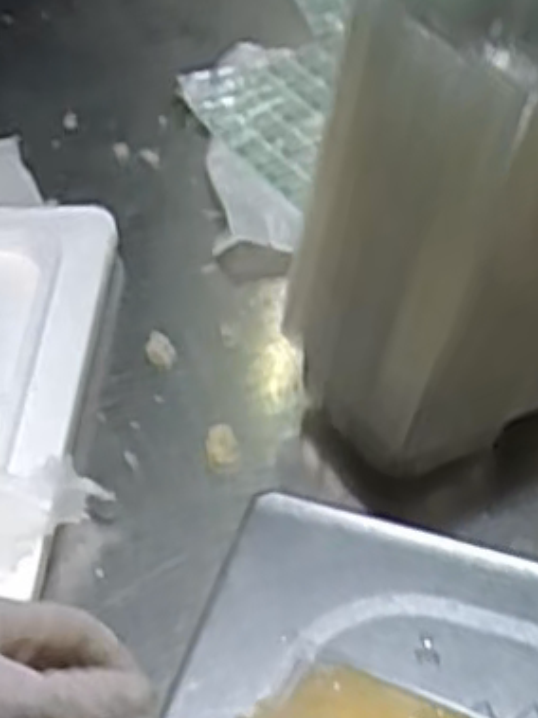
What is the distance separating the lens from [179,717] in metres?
0.436

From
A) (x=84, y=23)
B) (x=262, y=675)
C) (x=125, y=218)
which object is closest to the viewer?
(x=262, y=675)

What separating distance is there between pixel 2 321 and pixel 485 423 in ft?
1.046

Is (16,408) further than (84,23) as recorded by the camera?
No

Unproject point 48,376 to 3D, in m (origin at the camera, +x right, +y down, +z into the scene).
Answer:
(-0.138, 0.012, 0.700)

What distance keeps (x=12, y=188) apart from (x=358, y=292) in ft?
1.100

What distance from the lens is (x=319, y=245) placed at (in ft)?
2.177

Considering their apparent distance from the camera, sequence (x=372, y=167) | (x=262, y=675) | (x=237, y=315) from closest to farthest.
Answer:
(x=262, y=675), (x=372, y=167), (x=237, y=315)

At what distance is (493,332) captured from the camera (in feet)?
1.953

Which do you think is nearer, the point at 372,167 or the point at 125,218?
the point at 372,167

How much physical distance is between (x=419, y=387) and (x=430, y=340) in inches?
1.14

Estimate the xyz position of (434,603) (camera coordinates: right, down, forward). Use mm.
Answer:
(74, 108, 480)

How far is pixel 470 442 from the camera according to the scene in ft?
2.161

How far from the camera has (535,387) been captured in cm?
64.3

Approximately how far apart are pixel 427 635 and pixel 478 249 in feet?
0.639

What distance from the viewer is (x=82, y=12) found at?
1053 millimetres

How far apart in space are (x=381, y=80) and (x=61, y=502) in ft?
0.931

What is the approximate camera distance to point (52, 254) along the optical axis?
77.9 centimetres

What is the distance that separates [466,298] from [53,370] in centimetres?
27.2

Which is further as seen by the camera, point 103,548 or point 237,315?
point 237,315

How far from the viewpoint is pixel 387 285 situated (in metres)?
0.624

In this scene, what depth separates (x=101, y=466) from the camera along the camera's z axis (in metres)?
0.668

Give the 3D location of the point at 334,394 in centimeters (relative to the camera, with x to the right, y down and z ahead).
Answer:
(3.9, 2.2, 65.8)
